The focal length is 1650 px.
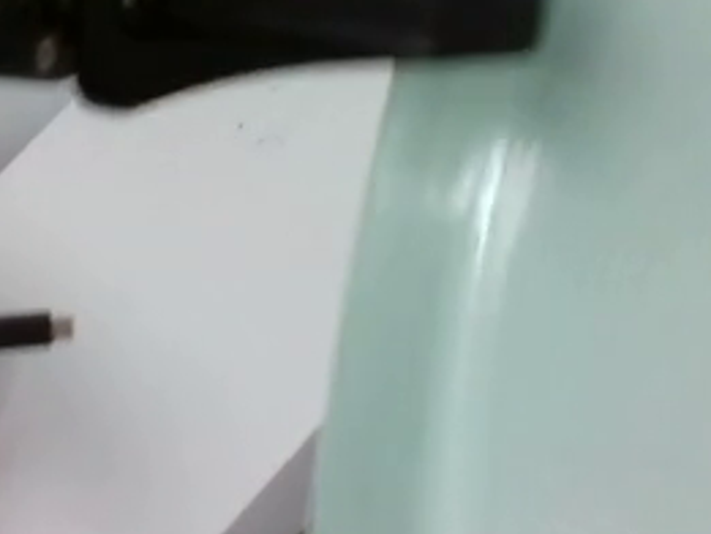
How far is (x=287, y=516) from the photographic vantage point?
763 mm

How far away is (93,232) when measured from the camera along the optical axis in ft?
3.63

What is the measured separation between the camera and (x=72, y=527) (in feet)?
2.86

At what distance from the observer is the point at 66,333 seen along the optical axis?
1028mm

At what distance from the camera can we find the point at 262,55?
0.824 ft

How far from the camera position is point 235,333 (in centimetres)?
89.4

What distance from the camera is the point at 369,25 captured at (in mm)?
250

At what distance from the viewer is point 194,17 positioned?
0.808 ft

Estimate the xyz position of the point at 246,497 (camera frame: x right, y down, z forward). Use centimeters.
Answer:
(-5.2, 11.0, 78.8)

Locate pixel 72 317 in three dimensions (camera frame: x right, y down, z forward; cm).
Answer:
(-17.9, 3.2, 103.8)

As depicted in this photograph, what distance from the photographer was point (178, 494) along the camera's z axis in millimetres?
826
